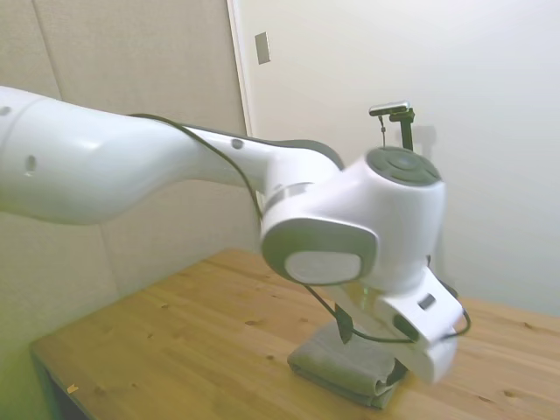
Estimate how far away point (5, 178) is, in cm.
26.5
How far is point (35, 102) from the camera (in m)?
0.28
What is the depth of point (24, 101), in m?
0.28
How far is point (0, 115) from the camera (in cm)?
26.6
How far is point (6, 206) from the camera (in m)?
0.28
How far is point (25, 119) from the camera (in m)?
0.27
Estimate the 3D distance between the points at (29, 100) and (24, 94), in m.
0.01
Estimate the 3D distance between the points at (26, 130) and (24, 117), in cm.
1.3
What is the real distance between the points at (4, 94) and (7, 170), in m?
0.07
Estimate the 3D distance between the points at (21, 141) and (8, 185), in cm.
3.7
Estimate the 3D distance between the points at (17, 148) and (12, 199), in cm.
4.3
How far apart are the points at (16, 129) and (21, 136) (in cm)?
0.7
